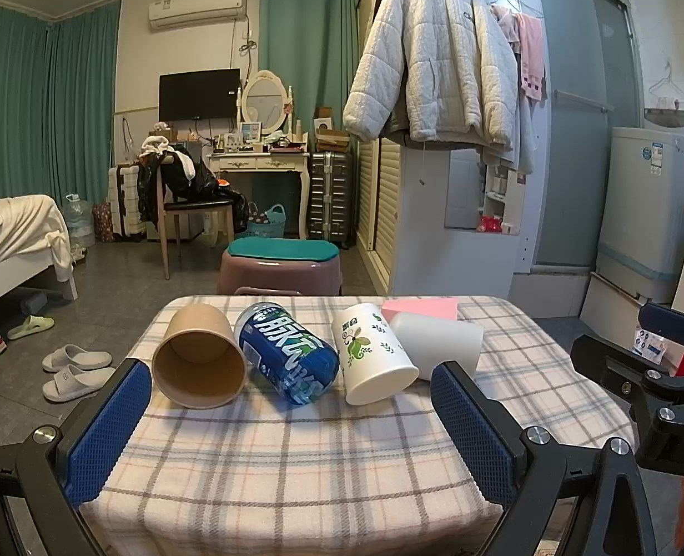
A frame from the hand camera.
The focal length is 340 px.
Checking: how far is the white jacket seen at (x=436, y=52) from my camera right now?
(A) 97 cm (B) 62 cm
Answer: (A) 97 cm
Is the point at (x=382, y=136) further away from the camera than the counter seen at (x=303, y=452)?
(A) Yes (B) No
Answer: (A) Yes
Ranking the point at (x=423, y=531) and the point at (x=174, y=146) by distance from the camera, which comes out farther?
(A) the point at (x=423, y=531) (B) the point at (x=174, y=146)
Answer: (B) the point at (x=174, y=146)
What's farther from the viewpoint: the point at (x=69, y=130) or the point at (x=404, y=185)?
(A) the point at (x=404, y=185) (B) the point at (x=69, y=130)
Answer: (B) the point at (x=69, y=130)
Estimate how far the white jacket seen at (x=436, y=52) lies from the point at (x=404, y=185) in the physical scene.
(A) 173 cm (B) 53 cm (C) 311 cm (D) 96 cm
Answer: (B) 53 cm
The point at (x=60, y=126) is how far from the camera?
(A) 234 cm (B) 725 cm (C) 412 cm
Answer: (A) 234 cm
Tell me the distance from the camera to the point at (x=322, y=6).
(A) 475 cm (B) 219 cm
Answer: (B) 219 cm
